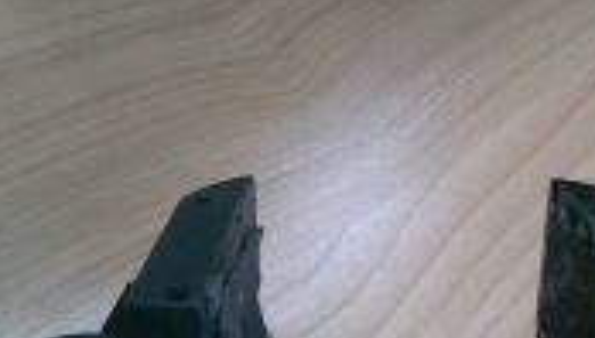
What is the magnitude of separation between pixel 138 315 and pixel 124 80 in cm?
10.7

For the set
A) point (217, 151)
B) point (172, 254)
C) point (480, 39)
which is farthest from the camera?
point (480, 39)

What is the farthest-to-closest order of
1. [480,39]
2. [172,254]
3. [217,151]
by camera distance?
1. [480,39]
2. [217,151]
3. [172,254]

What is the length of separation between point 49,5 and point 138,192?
0.171 feet

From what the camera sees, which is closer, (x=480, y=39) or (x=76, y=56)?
(x=76, y=56)

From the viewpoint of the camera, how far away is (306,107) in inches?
7.20

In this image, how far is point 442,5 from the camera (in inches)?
8.43

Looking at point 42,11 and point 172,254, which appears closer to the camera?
point 172,254

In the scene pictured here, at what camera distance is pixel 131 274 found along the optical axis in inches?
5.90

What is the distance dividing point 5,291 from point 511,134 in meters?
0.130

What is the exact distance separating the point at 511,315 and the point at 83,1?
125mm

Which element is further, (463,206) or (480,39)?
(480,39)

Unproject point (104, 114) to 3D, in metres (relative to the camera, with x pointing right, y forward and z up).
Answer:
(-0.042, 0.167, 0.012)

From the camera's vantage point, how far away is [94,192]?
157 mm

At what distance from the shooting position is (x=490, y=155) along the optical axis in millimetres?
192

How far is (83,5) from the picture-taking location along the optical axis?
0.591ft

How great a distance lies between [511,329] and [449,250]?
23mm

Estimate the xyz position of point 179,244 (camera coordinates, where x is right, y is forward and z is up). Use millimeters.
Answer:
(-14, 87, -9)

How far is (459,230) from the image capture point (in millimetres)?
177

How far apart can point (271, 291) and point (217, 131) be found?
40mm

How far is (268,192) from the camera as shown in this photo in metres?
0.168

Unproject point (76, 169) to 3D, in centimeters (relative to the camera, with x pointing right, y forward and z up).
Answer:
(-4.6, 15.9, 0.0)

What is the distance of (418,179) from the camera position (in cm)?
18.1
